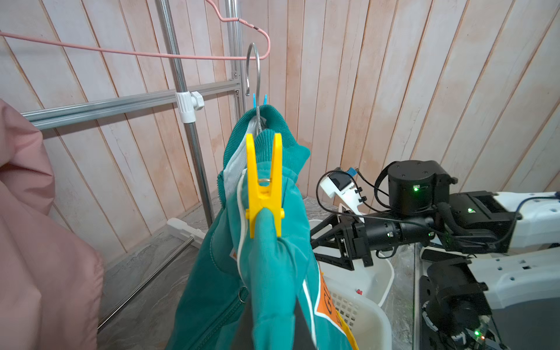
[request] Depth-wise, which is further back, the spot at (180, 19) or the spot at (126, 313)?
[reply] the spot at (180, 19)
[request] What's the distance to the spot at (340, 310) from the camera position?
[reply] 381 mm
[request] Please tell me whether the spot at (413, 88) or the spot at (323, 94) is farther from the camera.
[reply] the spot at (323, 94)
[request] Say the depth of the spot at (149, 63).
[reply] 539 mm
[request] Give me the direct distance from the spot at (149, 63) to the spot at (413, 88).
[reply] 729 mm
[request] Please report the distance between the lens and the spot at (157, 173).
[reply] 617 mm
[request] How far is the spot at (126, 313) away from the spot at (323, 94)?
[reply] 773 mm
